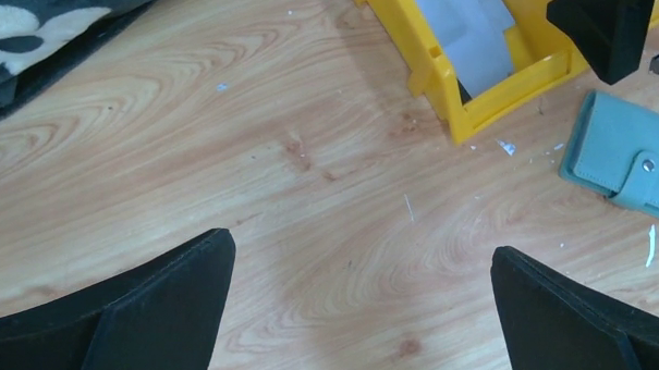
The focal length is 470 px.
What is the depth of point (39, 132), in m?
0.36
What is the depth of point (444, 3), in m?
0.38
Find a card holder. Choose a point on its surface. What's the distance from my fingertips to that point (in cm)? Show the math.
Where the fingertips would meet: pixel (353, 248), depth ≈ 14.9 cm
Card holder: pixel (641, 157), depth ≈ 35.2 cm
Ahead = object depth - fingertip depth = 35.2 - 14.9 = 20.3 cm
Right of the fingertips ≈ 21.6 cm
Down from the fingertips ≈ -4.3 cm
Total distance = √(ahead² + right² + down²) = √(20.3² + 21.6² + (-4.3)²) = 30.0 cm
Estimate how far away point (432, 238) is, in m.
0.36
